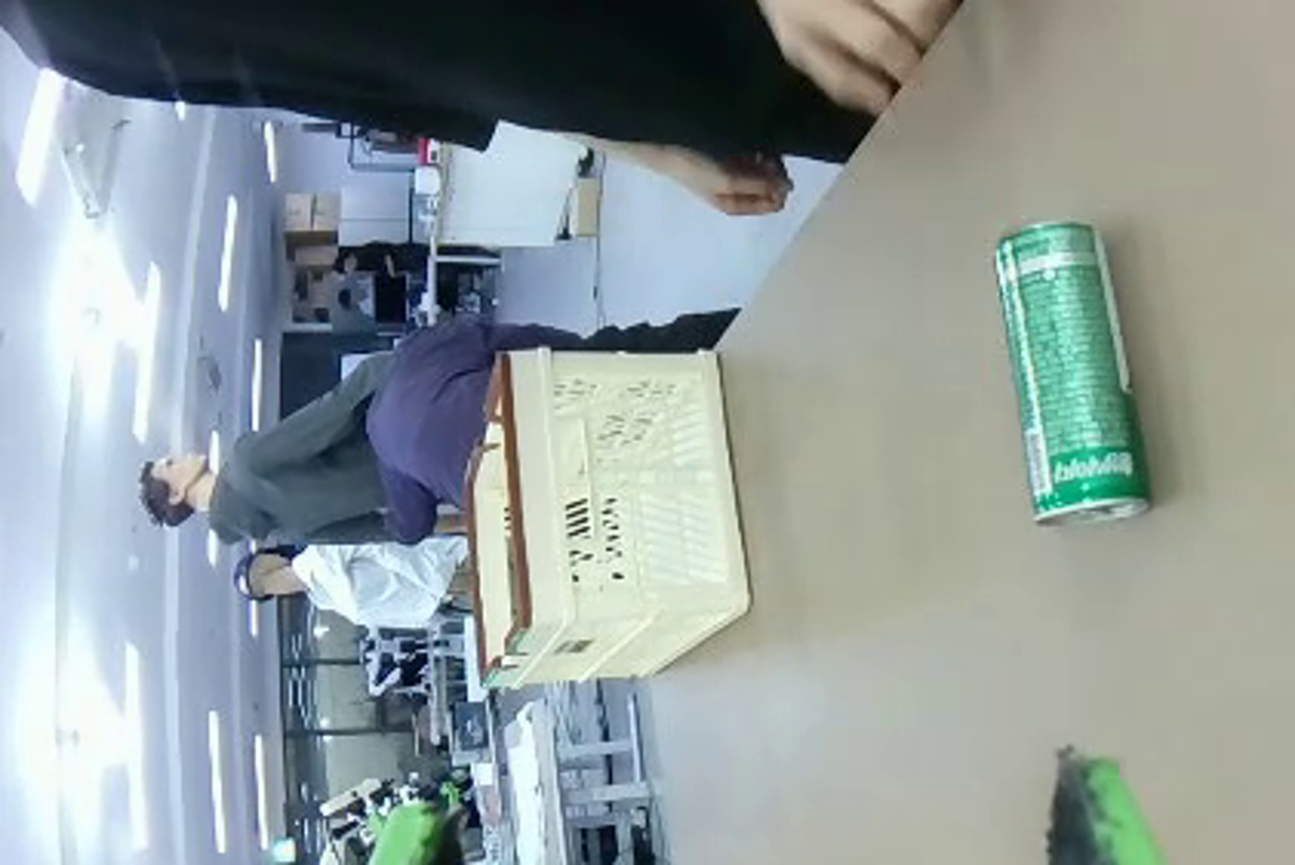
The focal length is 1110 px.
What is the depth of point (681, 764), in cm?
123.3
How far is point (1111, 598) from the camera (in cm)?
51.2
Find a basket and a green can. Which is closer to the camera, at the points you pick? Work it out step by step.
Basket: pixel (601, 481), depth ≈ 95.7 cm
Green can: pixel (1059, 300), depth ≈ 46.7 cm
Comparison: 46.7 < 95.7
Closer: green can
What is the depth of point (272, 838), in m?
5.25
